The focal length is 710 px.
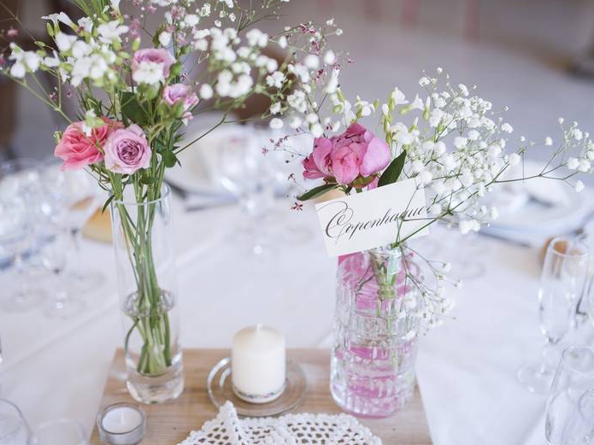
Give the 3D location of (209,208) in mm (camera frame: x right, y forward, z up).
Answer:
(-202, 1634, 32)

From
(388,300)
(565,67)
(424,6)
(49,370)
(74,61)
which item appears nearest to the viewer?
(74,61)

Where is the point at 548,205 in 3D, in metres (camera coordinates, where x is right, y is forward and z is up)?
(0.57, 1.60, 0.04)

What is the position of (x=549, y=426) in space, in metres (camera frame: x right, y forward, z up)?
(0.31, 0.88, -0.25)

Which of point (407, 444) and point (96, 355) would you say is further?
point (96, 355)

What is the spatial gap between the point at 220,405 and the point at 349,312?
0.81ft

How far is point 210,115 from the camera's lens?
2647 millimetres

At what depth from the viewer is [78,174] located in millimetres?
1445

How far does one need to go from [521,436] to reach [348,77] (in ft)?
13.0

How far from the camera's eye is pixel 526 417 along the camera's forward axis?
3.57ft

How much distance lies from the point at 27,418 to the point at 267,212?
71 cm

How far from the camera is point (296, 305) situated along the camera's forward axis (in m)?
1.34

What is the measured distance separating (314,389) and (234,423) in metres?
0.16

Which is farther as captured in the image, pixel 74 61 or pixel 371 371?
pixel 371 371

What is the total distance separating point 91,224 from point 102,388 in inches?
18.9

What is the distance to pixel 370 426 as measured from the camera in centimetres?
104

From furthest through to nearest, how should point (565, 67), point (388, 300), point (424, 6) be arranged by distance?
point (424, 6) > point (565, 67) > point (388, 300)

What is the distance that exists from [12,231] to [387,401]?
763 millimetres

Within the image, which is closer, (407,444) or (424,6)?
(407,444)

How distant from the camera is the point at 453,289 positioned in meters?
1.38

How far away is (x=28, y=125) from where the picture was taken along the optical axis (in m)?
4.10

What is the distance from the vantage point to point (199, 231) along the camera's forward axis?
60.9 inches

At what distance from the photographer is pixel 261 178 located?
1557 millimetres
